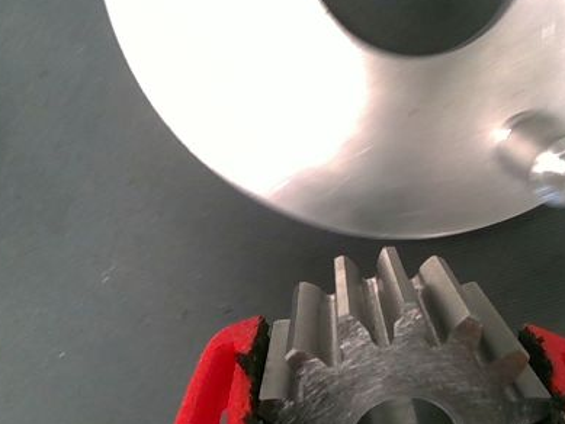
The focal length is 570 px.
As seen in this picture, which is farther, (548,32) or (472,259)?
(472,259)

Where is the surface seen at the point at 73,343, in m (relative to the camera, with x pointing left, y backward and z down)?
(0.055, -0.156, 0.035)

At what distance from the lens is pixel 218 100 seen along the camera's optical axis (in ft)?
0.42

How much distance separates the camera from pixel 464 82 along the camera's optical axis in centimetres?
12.3

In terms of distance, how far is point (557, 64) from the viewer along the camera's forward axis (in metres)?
0.12

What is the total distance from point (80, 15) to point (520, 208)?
11.1 cm

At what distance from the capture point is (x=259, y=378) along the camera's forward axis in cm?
8.3

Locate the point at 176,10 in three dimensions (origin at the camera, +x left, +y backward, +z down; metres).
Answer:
(0.022, -0.123, -0.043)

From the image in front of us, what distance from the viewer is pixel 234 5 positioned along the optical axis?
0.12 metres

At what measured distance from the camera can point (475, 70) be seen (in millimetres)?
122

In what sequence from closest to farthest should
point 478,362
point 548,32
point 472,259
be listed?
point 478,362 < point 548,32 < point 472,259

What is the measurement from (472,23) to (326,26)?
0.110ft

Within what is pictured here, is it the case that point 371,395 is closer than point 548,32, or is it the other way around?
point 371,395

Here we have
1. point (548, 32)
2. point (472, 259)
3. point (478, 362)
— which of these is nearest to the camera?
point (478, 362)

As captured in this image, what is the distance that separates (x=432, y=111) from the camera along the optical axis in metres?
0.12

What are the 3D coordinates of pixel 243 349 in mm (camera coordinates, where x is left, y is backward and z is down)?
(6, -85, 20)

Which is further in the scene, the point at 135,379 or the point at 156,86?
the point at 135,379

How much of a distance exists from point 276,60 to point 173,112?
0.087 feet

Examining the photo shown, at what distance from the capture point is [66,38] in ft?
0.43

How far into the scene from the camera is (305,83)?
12.6 centimetres

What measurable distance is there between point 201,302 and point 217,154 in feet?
0.14
